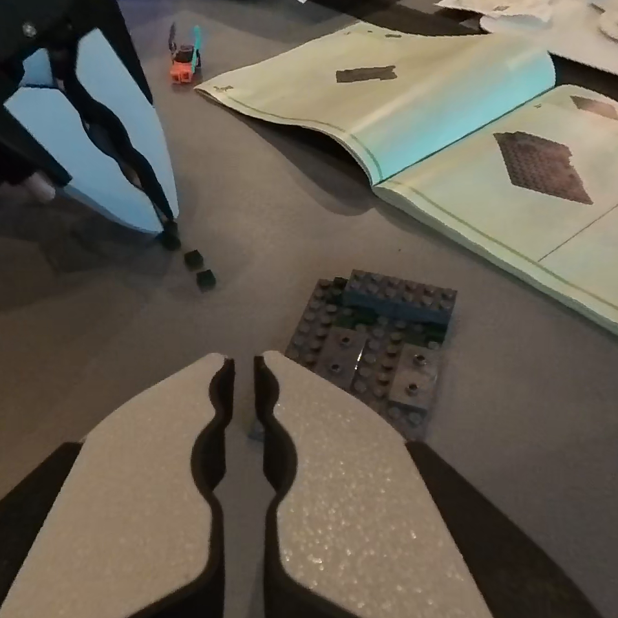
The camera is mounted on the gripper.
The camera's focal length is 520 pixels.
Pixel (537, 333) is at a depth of 25 centimeters.
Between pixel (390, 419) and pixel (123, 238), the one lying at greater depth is pixel (123, 238).
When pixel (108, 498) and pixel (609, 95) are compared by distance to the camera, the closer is pixel (108, 498).
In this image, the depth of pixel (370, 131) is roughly 34 centimeters.
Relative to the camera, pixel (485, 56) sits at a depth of 40 centimeters.
